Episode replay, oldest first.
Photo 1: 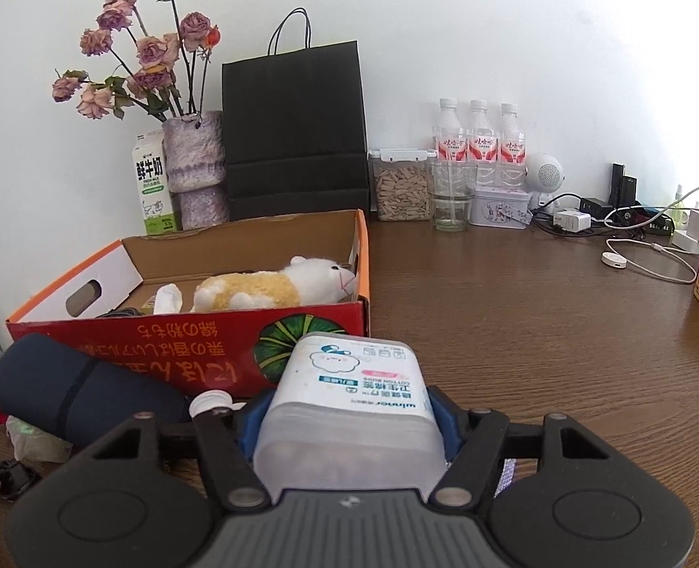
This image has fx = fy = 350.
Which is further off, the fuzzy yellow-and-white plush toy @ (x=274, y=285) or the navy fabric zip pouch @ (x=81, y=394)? the fuzzy yellow-and-white plush toy
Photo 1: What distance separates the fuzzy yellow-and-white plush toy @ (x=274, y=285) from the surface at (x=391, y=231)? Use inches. about 13.4 inches
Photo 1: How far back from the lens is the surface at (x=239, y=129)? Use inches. about 22.3 inches
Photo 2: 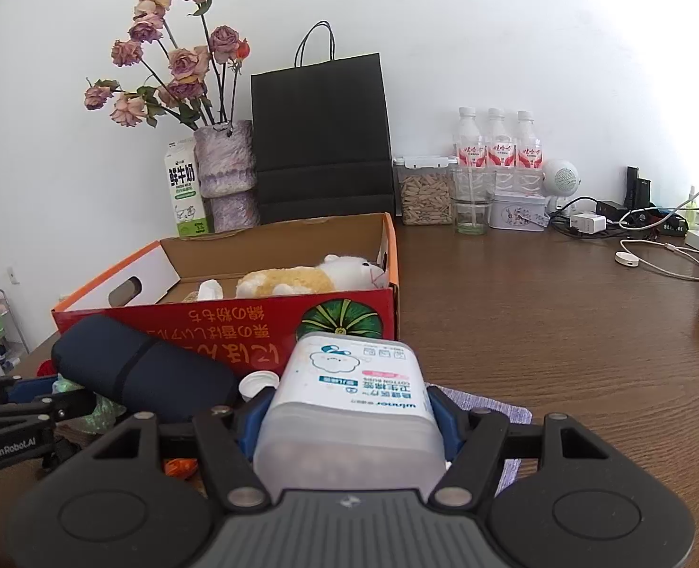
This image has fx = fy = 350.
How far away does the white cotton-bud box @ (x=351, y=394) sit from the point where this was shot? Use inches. about 4.1 inches
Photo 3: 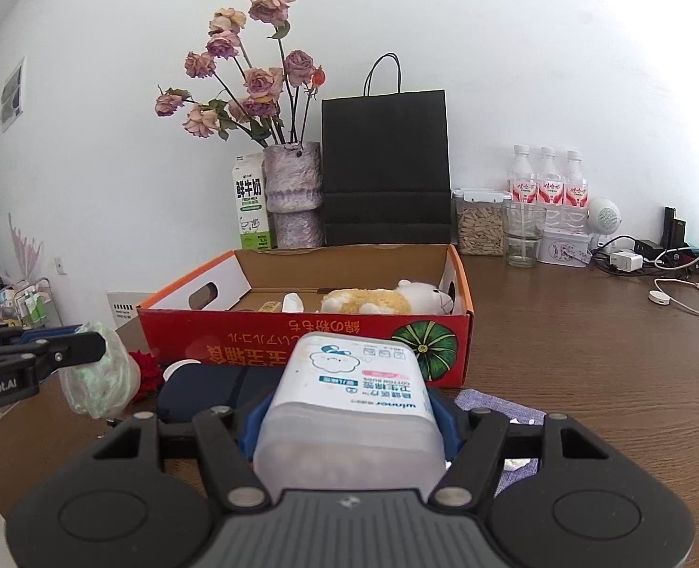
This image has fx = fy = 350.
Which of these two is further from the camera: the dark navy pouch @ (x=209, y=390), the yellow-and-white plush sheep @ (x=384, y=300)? the yellow-and-white plush sheep
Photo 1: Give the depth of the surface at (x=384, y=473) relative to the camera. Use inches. about 3.4 inches
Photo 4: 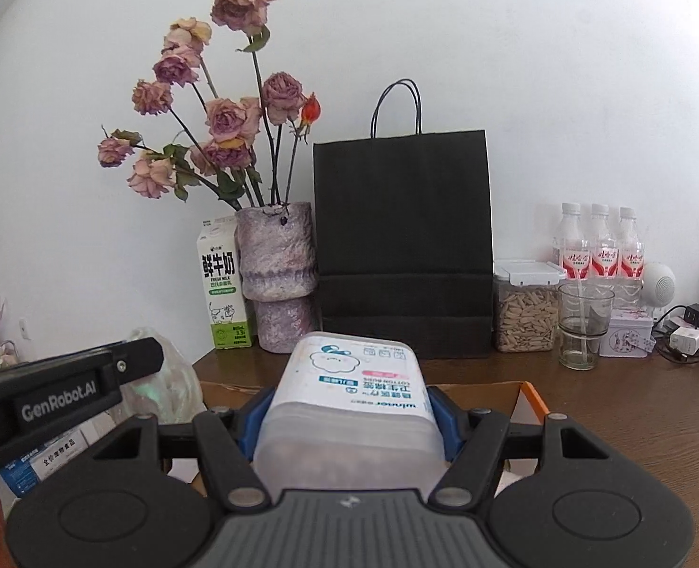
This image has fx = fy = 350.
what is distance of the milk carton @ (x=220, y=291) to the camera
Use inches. about 23.1 inches
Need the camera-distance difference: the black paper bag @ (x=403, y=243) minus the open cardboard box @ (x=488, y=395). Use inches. about 8.1 inches
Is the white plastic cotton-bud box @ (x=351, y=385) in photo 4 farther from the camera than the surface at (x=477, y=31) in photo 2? no
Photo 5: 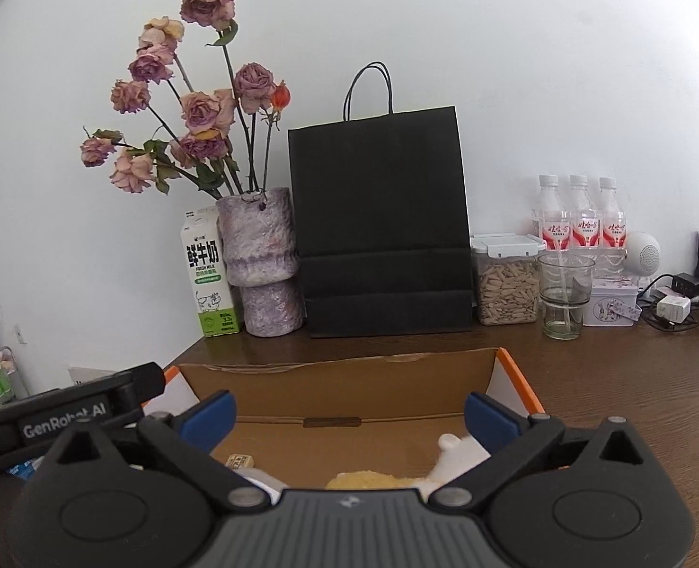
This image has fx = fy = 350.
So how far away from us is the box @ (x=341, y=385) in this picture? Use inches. about 12.6 inches
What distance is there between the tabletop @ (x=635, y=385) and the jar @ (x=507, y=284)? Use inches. about 9.6 inches
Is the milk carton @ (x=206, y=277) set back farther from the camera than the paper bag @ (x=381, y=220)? yes
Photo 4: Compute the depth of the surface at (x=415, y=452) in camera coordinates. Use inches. about 3.5 inches
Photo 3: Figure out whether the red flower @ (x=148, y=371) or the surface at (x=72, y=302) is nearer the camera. the red flower @ (x=148, y=371)
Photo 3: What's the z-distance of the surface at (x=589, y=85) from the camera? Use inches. about 21.9 inches
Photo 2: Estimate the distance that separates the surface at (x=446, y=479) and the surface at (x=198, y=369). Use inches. about 8.2 inches
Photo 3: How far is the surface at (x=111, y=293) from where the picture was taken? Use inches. about 45.8 inches
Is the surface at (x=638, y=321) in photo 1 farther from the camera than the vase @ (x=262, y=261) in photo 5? no
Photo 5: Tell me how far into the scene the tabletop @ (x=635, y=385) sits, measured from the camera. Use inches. about 11.3 inches
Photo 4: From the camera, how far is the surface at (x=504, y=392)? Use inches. about 11.1 inches
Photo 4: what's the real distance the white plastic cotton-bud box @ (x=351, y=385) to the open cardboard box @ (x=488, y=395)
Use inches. about 8.8 inches
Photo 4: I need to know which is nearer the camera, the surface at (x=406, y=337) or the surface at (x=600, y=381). the surface at (x=600, y=381)
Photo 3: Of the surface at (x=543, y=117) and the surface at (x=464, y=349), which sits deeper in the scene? the surface at (x=543, y=117)
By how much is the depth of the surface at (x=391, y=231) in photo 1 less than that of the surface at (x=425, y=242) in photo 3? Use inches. 4.6 inches
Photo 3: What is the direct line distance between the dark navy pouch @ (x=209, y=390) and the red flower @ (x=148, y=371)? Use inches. about 4.1 inches
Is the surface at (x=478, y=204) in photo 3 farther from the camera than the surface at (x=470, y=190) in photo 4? yes
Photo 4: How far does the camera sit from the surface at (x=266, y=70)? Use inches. about 22.5 inches
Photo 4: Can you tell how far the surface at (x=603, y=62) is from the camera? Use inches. about 16.7 inches
